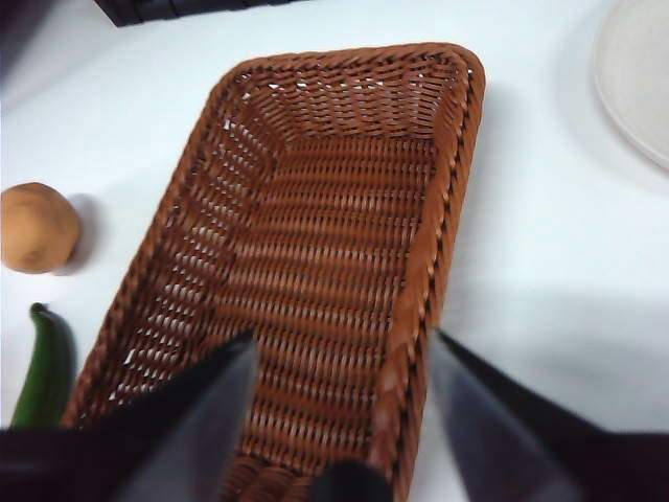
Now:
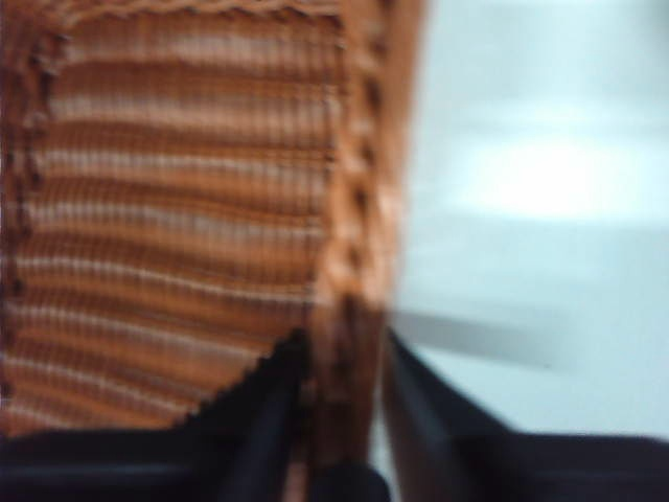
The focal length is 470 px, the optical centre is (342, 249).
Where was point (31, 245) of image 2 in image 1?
[248, 235]
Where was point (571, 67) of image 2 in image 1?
[540, 168]
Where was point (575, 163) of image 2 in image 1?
[544, 206]
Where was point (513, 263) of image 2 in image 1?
[516, 249]
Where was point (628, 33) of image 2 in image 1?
[566, 156]
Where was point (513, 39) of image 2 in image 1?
[514, 157]
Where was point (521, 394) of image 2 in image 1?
[521, 311]
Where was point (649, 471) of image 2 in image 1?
on the gripper
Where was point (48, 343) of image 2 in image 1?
[246, 287]
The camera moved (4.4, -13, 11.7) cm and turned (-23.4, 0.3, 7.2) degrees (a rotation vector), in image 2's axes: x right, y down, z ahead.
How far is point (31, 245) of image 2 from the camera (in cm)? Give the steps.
Same point in image 1: (248, 235)
Lens distortion: small
Corrected for the turn = (248, 235) rotated by (23.4, -0.3, -7.2) degrees = (222, 43)
Shift in y = 43 - 245 = -202 px
Pixels from centre = 43 - 249 = -206 px
Depth = (focal length * move down - pixels from centre * move ahead) / shift = (470 * (-13) - (-206) * 11.7) / (-202) = (-6110 - (-2410.2)) / (-202) = -3699.8 / (-202) = 18.3 cm
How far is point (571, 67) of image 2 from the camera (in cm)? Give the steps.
Same point in image 1: (540, 168)
Lens distortion: small
Corrected for the turn = (540, 168) rotated by (23.4, -0.3, -7.2) degrees = (547, -89)
Shift in y = -89 - 67 = -156 px
Pixels from centre = -89 - 249 = -338 px
Depth = (focal length * move down - pixels from centre * move ahead) / shift = (470 * (-13) - (-338) * 11.7) / (-156) = (-6110 - (-3954.6)) / (-156) = -2155.4 / (-156) = 13.8 cm
